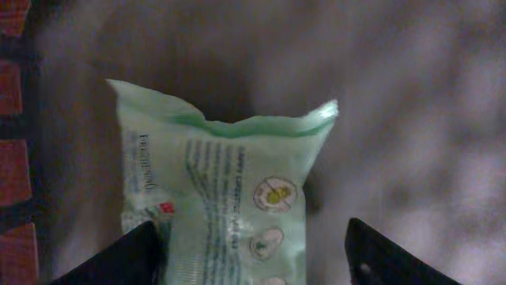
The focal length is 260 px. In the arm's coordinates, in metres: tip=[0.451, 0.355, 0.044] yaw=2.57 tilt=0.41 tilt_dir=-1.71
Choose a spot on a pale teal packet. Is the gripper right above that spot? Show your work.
Pale teal packet: at (222, 169)
Where the gripper would land: (251, 234)
Gap right in the image ≈ -0.011 m
Gap up in the image ≈ 0.024 m
Image right, in the arm's axes = (cos(yaw), sin(yaw)) = (cos(2.57), sin(2.57)) = (-0.841, 0.541)
Image up, in the arm's axes = (-sin(yaw), cos(yaw)) = (-0.541, -0.841)
Move = gap right · image right + gap up · image up = -0.011 · (-0.841, 0.541) + 0.024 · (-0.541, -0.841) = (-0.004, -0.026) m
Target = tip + move = (0.451, 0.355) + (-0.004, -0.026) = (0.447, 0.329) m
Distance to move = √((-0.004)² + (-0.026)²) = 0.026 m
Lined up (within 0.02 m)? 0.026 ≥ 0.02, so no
